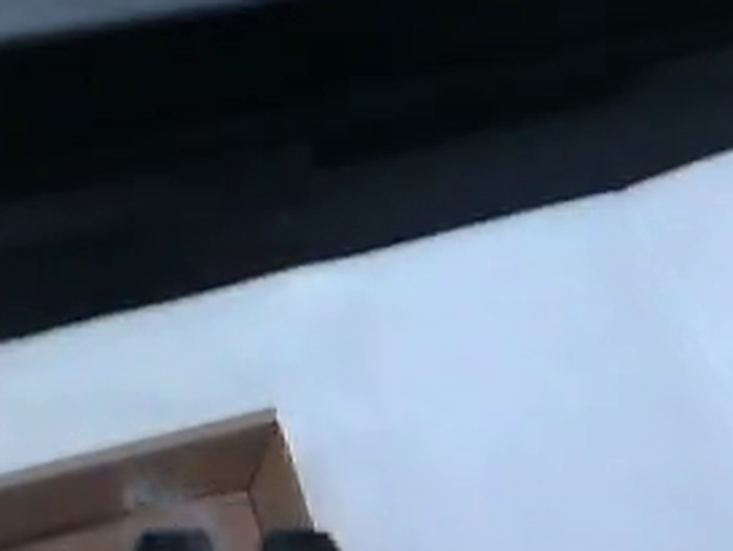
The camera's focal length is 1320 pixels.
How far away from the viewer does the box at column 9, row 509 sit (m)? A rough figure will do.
Roughly 0.34 m from the viewpoint.

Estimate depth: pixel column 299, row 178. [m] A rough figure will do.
Maybe 0.45 m.

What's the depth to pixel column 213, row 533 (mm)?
Looks like 386 mm.

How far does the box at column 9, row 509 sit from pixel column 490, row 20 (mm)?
Just about 245 mm.

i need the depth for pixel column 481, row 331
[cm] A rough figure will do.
Pixel column 481, row 331 sits about 44 cm away.

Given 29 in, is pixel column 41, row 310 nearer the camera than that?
Yes

